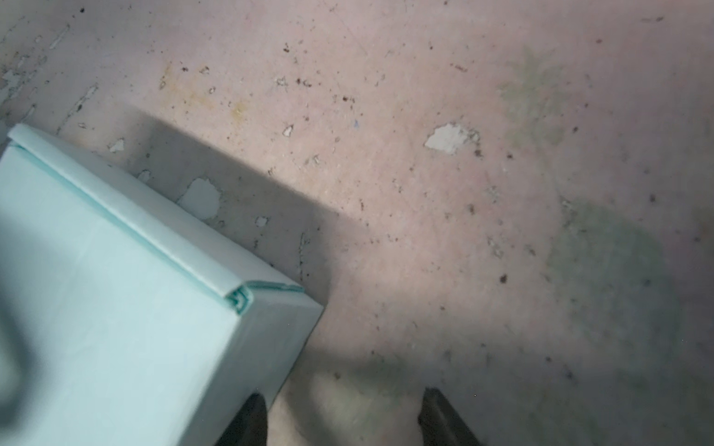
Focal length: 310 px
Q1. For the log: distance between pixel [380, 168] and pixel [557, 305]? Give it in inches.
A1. 2.7 inches

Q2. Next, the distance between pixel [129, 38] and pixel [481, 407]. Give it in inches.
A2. 8.4 inches

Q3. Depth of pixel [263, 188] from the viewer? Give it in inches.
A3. 4.8 inches

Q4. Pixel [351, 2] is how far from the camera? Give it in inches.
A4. 5.2 inches

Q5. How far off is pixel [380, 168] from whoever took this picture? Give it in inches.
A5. 4.6 inches

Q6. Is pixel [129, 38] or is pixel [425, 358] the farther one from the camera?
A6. pixel [129, 38]

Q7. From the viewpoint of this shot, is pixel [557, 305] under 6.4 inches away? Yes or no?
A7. yes

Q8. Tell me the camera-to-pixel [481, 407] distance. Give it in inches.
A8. 3.8 inches

